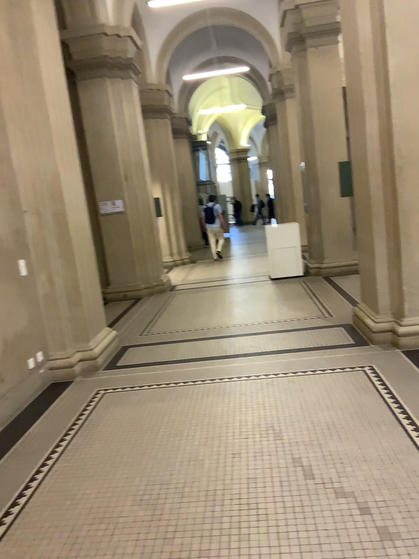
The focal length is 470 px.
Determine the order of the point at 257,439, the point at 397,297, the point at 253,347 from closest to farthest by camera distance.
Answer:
the point at 257,439
the point at 397,297
the point at 253,347

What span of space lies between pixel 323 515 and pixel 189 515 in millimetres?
657

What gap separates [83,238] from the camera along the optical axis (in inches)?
189

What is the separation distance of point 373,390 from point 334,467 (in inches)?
41.9

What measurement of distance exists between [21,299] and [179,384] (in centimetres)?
159

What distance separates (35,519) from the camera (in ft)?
8.10

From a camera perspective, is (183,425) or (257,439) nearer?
(257,439)

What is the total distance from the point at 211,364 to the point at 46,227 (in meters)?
2.08

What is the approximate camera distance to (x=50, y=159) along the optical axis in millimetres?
4551

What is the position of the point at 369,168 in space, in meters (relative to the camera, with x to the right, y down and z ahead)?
(1.49, -0.98, 4.34)

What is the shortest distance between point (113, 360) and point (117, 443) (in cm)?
185

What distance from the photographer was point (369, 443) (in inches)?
110

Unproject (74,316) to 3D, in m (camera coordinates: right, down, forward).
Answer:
(-1.38, 0.44, 4.79)

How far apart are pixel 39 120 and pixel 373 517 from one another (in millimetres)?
4217

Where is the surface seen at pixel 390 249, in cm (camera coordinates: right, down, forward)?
(172, -23, 439)

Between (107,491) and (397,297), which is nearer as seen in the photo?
(107,491)

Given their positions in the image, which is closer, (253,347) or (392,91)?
(392,91)

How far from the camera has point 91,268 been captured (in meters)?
4.88

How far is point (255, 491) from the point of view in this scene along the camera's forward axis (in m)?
2.48

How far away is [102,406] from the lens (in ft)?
12.6

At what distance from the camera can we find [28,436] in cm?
342

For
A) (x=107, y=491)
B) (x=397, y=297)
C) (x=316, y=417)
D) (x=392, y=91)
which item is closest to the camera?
(x=107, y=491)

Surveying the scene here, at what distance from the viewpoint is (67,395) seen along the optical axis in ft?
13.6
